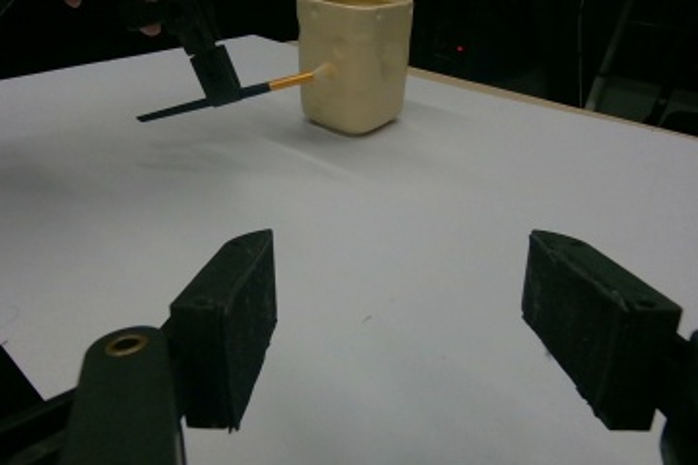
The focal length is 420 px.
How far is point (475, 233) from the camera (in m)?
0.276
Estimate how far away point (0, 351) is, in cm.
18.9
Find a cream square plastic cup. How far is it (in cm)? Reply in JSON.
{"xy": [353, 33], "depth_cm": 33.0}
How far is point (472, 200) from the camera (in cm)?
31.0
